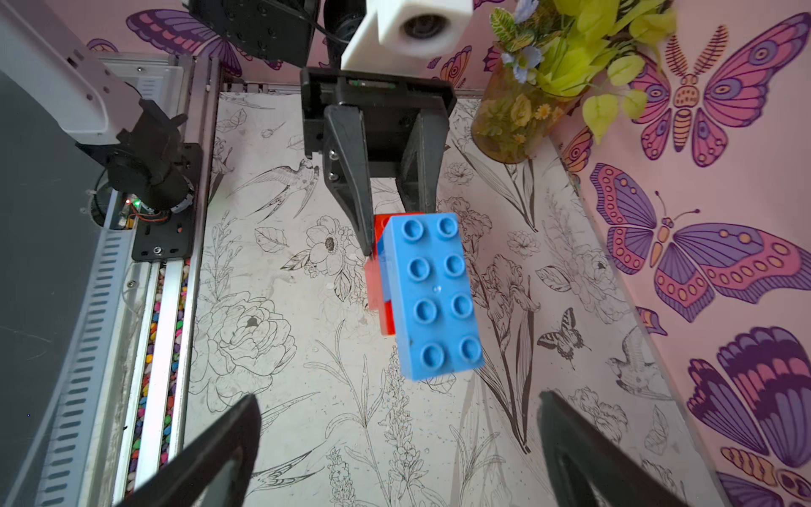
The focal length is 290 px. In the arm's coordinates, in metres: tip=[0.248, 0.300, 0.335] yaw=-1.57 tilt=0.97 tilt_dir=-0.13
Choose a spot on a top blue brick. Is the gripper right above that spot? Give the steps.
Top blue brick: at (423, 268)
Going straight down, the gripper lands at: (355, 411)
Offset right in the picture ~ 0.010 m
Offset up in the picture ~ 0.049 m
Picture right, in the arm's axes = (cos(yaw), sin(yaw)) = (cos(-1.57), sin(-1.57)) = (0.001, -1.000)
Picture up, in the arm's axes = (-sin(yaw), cos(yaw)) = (1.000, 0.001)
Move = offset right * picture right + offset up * picture up = 0.010 * (0.001, -1.000) + 0.049 * (1.000, 0.001) = (0.049, -0.010) m
Target = tip + move = (0.248, 0.300) + (0.049, -0.010) = (0.297, 0.290) m
Length of the move = sqrt(0.049**2 + (-0.010)**2) = 0.050 m
Lined up (within 0.02 m)? 0.050 >= 0.02, so no
